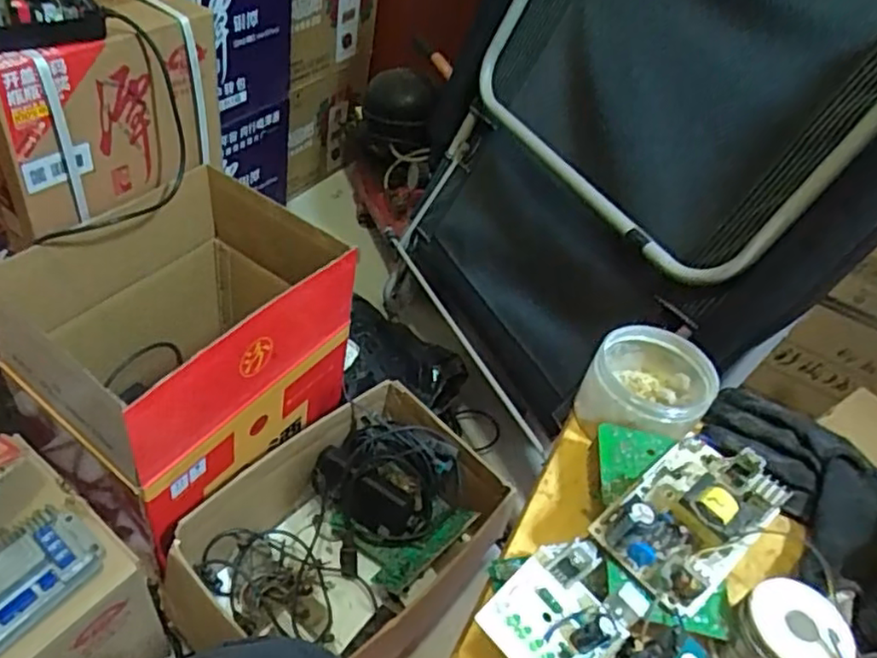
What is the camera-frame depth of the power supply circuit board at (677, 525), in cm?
40.3
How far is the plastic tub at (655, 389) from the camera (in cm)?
49.6
